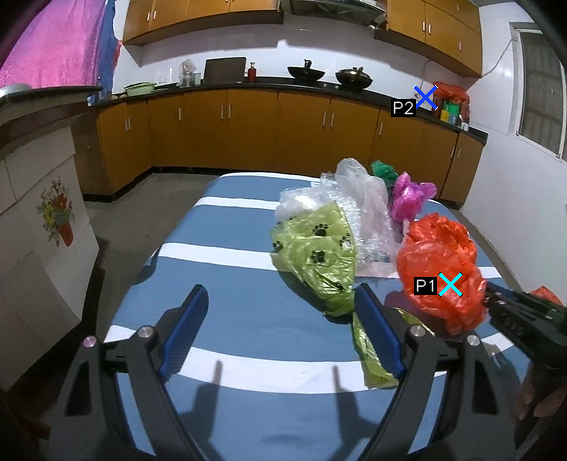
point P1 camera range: 16 cm
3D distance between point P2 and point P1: 243 cm
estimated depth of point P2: 158 cm
